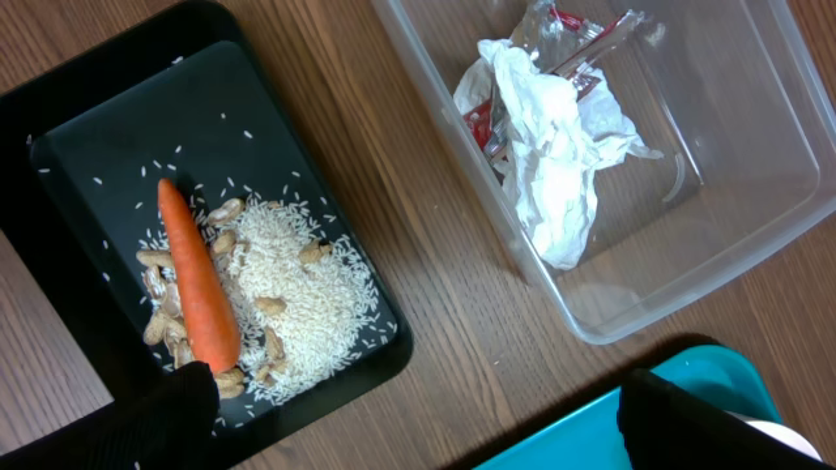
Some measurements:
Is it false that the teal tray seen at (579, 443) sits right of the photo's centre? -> No
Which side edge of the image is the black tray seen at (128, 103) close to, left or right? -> Left
